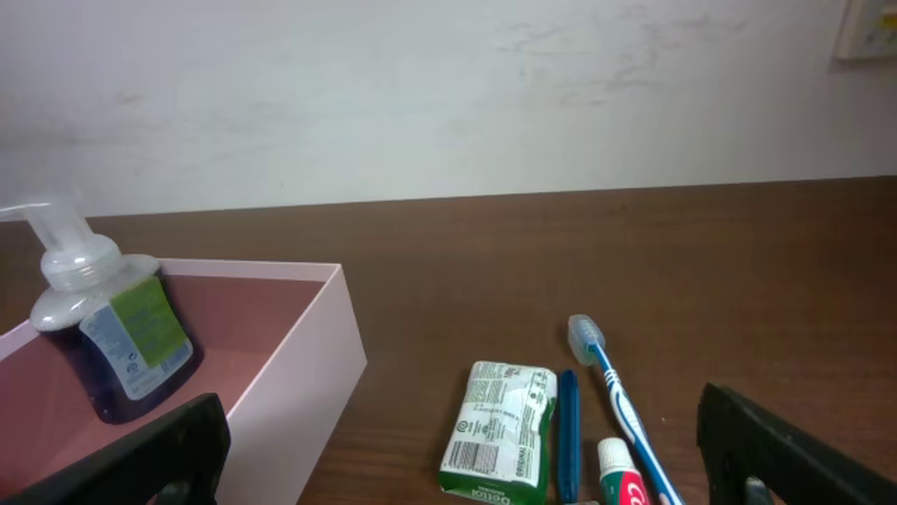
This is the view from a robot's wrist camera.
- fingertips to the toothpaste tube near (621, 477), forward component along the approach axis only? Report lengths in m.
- 0.090 metres.
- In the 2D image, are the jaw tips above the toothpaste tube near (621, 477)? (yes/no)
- Yes.
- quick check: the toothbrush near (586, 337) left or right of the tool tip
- Right.
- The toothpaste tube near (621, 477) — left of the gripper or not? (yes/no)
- No.
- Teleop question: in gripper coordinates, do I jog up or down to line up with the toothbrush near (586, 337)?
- Down.
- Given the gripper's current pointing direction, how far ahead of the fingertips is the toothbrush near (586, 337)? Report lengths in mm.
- 199 millimetres.
